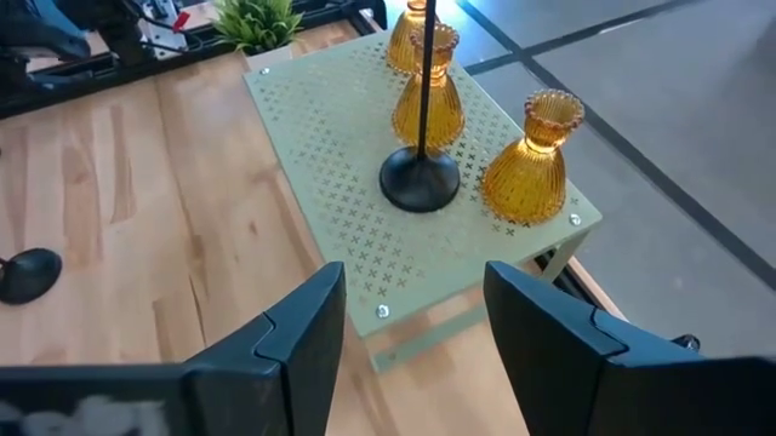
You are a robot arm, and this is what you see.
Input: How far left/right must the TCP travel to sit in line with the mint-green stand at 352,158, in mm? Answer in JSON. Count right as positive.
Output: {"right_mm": -43}
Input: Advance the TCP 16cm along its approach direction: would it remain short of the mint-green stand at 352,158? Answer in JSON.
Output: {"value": true}
